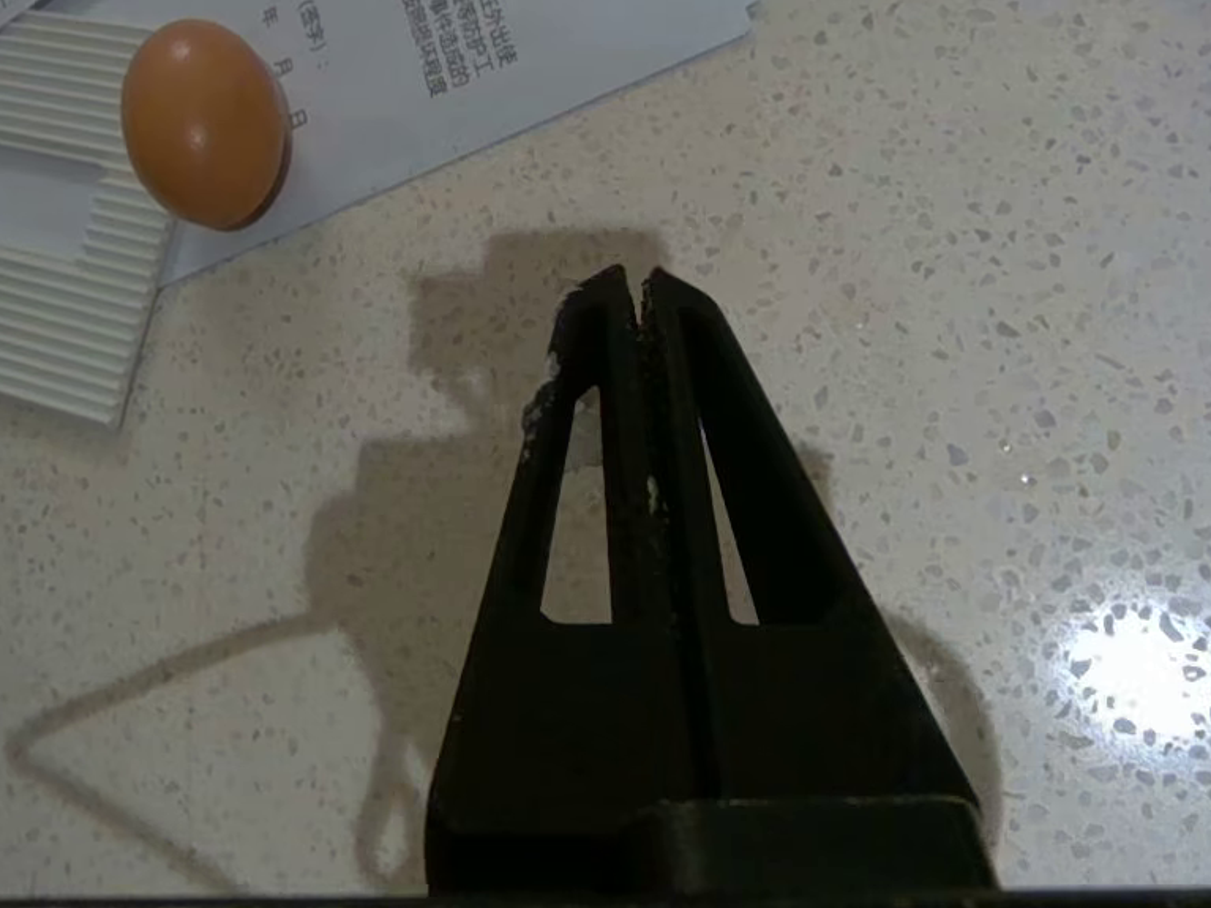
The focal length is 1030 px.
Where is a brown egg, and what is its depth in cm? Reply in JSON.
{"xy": [199, 93], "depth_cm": 28.4}
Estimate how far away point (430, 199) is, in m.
0.302
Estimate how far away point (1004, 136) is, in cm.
25.8
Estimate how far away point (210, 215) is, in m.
0.301
